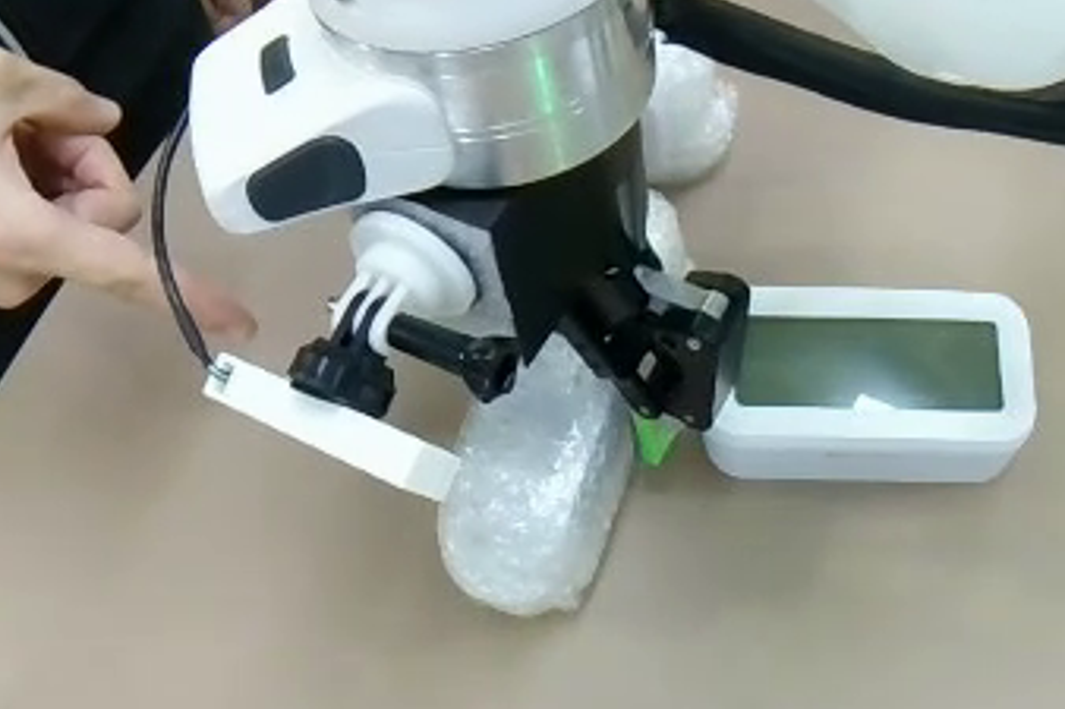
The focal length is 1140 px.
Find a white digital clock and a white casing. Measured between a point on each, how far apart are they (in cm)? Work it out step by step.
White digital clock: pixel (886, 386), depth: about 44.2 cm
White casing: pixel (877, 445), depth: about 43.9 cm
Gap in the image plane: about 2.5 cm
Depth gap = 44.2 - 43.9 = 0.3 cm
Total distance = sqrt(gap in the image plane^2 + depth gap^2) = sqrt(2.5^2 + 0.3^2) = 2.5 cm
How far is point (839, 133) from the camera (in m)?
0.538
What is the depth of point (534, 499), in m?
0.408
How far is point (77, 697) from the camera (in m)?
0.490
